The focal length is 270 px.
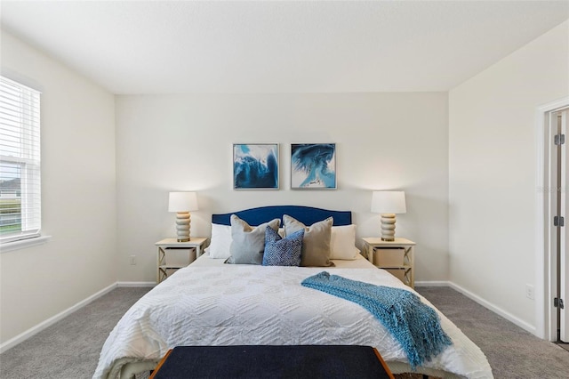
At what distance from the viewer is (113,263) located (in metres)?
3.63

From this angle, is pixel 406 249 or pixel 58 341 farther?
pixel 406 249

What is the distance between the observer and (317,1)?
188 cm

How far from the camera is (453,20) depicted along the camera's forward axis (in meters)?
2.09

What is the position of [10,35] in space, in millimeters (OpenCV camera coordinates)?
(-2359, -1327, 2281)

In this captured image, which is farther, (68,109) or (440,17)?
(68,109)

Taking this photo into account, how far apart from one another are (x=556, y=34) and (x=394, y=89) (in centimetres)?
154

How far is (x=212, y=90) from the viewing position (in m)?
3.53

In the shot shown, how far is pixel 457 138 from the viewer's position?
11.4ft

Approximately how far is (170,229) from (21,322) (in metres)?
1.65

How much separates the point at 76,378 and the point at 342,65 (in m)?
3.51

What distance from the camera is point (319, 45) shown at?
2.43 metres

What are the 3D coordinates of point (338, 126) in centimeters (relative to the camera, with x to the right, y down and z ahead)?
(74, -86, 365)

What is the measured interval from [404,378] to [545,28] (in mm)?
3043

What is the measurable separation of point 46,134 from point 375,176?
378cm

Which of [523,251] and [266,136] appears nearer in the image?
[523,251]

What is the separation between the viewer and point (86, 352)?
217 cm

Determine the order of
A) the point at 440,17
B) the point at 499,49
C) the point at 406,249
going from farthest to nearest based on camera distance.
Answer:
the point at 406,249 → the point at 499,49 → the point at 440,17

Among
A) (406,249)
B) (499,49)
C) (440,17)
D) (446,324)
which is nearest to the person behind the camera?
(446,324)

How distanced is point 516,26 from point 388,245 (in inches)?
92.8

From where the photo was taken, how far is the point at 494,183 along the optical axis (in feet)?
9.48

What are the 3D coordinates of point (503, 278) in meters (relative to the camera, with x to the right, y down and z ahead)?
(2.30, 0.94, 2.78)

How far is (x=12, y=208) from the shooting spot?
2318 millimetres
